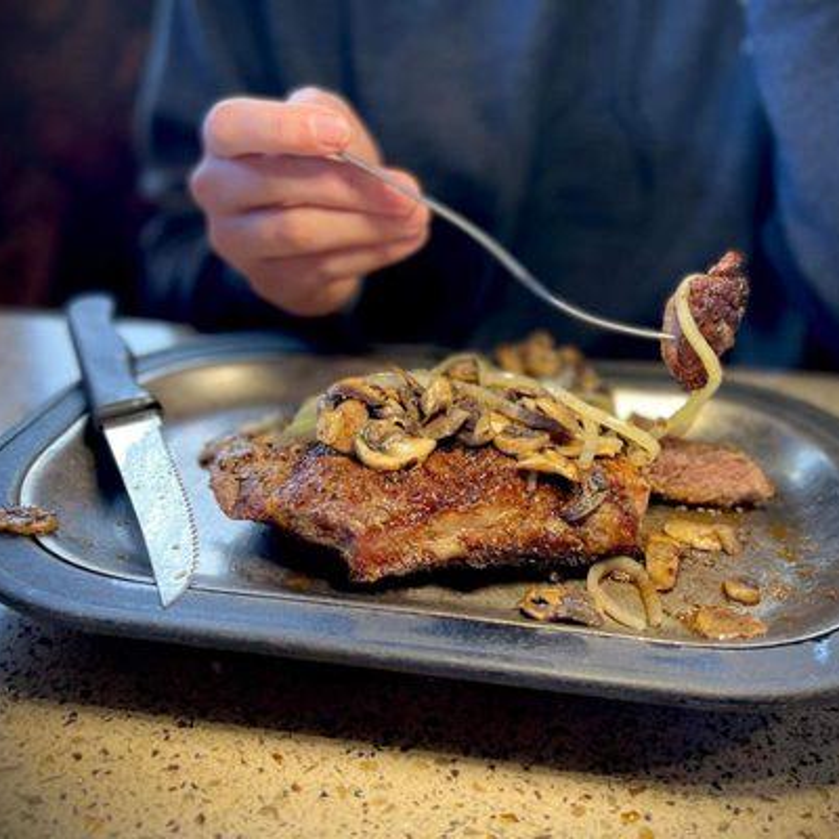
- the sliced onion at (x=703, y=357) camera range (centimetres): 44
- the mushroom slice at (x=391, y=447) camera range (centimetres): 42
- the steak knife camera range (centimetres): 45
